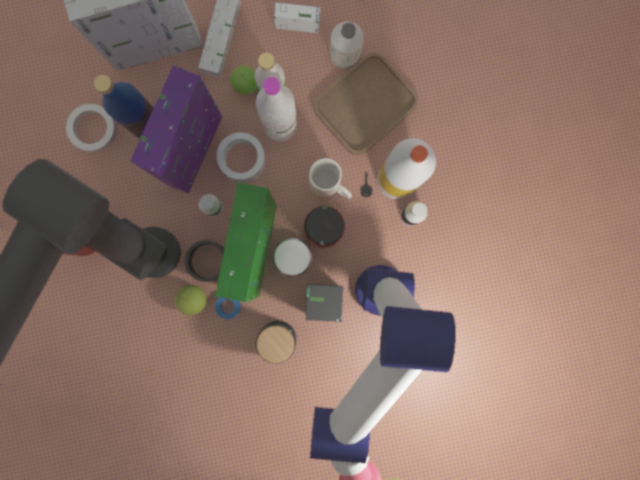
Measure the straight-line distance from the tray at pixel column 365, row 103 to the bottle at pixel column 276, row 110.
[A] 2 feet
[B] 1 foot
B
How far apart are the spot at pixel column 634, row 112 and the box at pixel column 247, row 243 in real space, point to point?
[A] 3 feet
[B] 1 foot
A
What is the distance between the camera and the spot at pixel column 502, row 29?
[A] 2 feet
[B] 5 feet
B
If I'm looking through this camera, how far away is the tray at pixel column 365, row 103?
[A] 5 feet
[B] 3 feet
A
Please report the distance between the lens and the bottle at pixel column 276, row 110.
4 feet.
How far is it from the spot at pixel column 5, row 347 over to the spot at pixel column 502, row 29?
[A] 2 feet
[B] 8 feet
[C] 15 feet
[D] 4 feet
D
